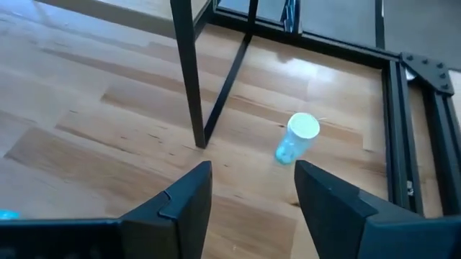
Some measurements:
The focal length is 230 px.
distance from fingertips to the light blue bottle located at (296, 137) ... 10 centimeters
